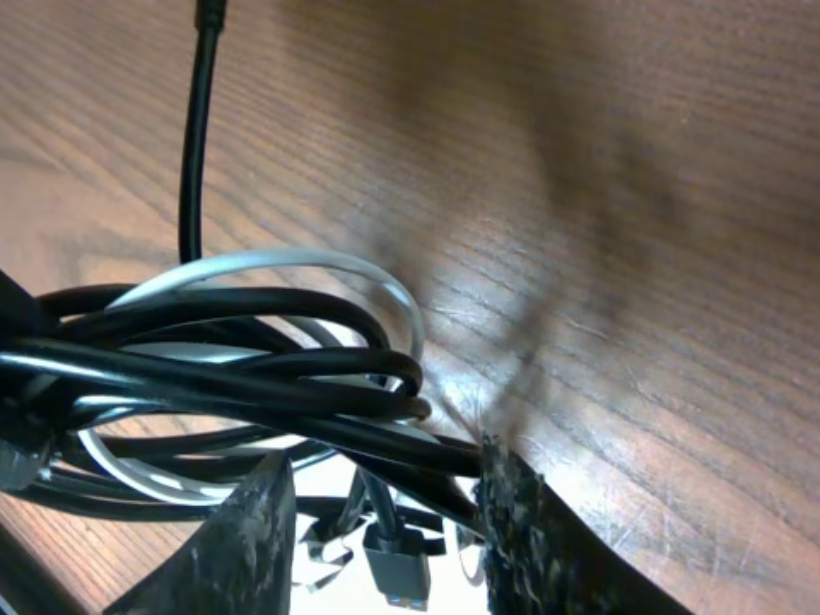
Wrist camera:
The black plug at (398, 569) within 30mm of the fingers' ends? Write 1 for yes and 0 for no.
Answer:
0
